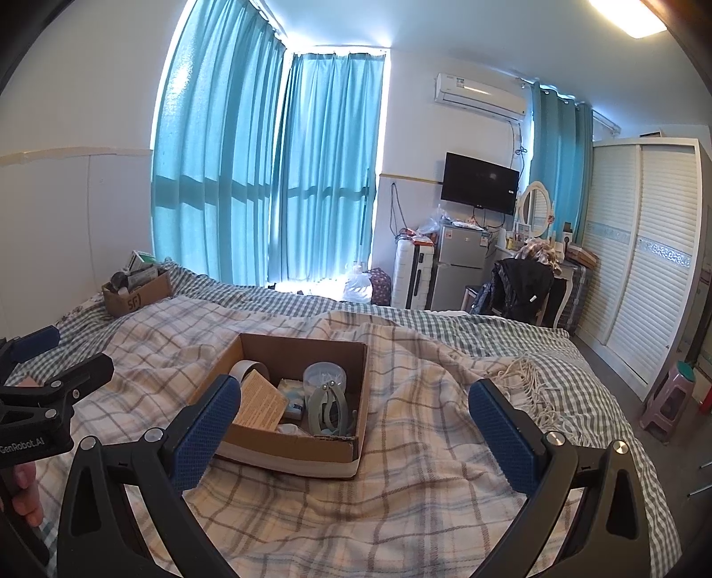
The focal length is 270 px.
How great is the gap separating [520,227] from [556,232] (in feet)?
1.67

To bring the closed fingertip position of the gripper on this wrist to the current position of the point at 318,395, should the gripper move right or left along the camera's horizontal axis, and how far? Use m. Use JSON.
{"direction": "left", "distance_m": 0.050}

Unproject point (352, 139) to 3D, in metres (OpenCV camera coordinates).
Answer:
(-0.026, -1.469, 2.243)

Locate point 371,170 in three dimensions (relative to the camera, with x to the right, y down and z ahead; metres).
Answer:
(0.152, -1.192, 2.354)

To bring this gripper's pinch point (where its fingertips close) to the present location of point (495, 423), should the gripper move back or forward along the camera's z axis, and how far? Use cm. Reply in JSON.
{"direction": "back", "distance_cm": 4.8}

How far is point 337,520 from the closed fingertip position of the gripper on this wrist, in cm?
25.3

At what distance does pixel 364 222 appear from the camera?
99.24 inches

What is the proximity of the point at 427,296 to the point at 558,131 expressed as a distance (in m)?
2.25

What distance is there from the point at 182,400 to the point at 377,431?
1.045 feet

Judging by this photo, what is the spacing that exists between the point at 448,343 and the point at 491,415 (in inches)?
21.79

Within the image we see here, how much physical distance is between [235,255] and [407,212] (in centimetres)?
149.9

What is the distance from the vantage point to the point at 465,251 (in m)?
2.04

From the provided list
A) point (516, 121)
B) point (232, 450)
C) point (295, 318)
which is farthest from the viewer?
point (516, 121)

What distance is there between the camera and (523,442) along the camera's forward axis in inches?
2.50

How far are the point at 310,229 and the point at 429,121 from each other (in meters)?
1.52

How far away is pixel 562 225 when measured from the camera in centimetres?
212.9

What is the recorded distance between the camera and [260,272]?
7.501ft

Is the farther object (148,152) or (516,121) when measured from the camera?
(516,121)

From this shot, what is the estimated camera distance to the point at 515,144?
1.98 m

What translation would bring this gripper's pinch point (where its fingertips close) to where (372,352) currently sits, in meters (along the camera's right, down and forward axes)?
(0.033, 0.071, 0.412)

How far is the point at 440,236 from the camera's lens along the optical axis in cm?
206.6

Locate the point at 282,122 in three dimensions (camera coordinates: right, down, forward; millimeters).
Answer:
(-682, -1645, 2114)

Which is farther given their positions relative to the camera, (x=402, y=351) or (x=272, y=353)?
(x=402, y=351)

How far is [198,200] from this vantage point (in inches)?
48.30

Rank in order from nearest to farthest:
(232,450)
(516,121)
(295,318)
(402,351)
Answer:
(232,450) < (402,351) < (295,318) < (516,121)

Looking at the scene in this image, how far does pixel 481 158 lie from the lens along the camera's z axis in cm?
207.1

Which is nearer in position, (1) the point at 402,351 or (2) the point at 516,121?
(1) the point at 402,351
